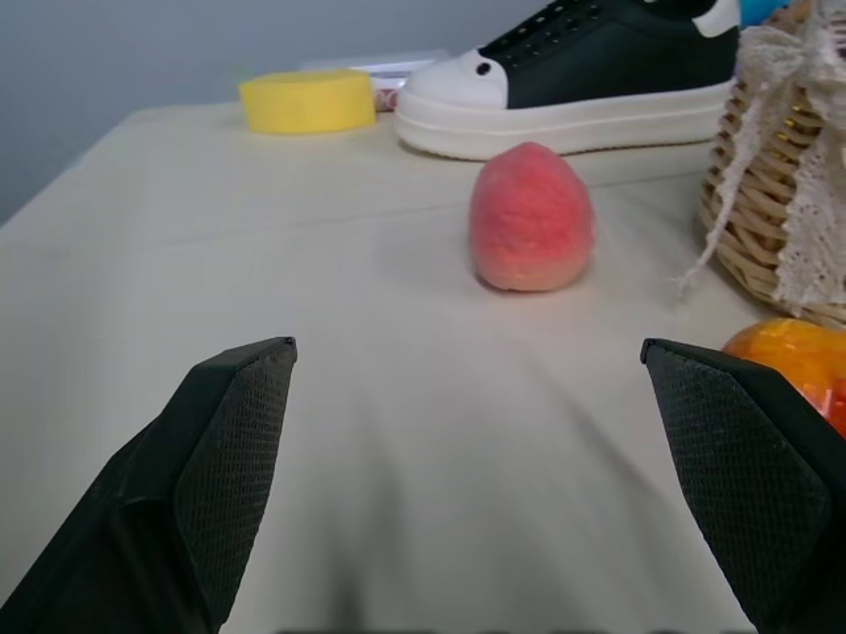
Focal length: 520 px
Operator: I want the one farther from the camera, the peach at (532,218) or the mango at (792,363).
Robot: The peach
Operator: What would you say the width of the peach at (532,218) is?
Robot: 5.6 cm
